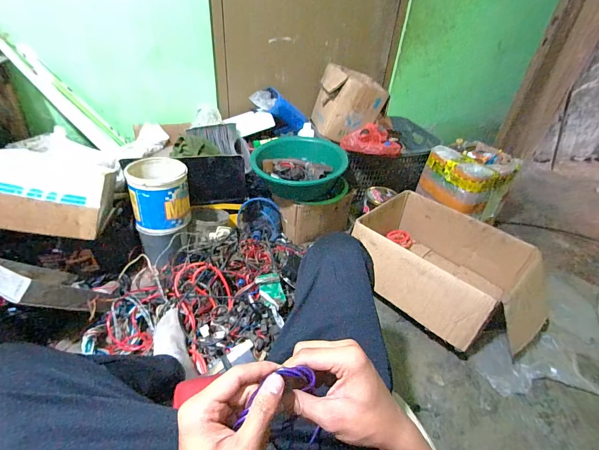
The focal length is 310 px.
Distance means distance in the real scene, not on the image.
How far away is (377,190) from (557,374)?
840mm

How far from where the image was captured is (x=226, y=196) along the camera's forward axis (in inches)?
48.89

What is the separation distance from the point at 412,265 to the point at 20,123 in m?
1.423

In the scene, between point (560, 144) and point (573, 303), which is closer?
point (573, 303)

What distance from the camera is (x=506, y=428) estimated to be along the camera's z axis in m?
0.780

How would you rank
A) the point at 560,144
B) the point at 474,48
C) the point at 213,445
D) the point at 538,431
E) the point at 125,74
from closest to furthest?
1. the point at 213,445
2. the point at 538,431
3. the point at 125,74
4. the point at 474,48
5. the point at 560,144

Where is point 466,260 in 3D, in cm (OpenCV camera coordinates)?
(63.8, 13.7, 120.1)

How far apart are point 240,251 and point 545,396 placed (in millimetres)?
953

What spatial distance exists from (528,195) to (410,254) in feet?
4.086

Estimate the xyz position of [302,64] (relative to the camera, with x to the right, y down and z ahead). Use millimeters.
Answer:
(14, -727, 1430)

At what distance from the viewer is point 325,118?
1324 mm

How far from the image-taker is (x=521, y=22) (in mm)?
1439

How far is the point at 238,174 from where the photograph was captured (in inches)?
47.98

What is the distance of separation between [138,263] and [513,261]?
1270 mm

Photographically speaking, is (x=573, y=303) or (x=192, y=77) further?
(x=192, y=77)

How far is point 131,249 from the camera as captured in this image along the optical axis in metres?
1.076

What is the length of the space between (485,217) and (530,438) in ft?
2.836

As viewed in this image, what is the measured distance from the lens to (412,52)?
61.11 inches

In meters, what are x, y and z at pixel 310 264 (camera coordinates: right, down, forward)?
(0.019, 0.068, 0.547)

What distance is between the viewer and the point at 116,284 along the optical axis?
1076mm

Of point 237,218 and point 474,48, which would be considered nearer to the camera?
point 237,218

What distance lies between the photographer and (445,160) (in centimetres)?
127.2

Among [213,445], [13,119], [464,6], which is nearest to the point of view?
[213,445]
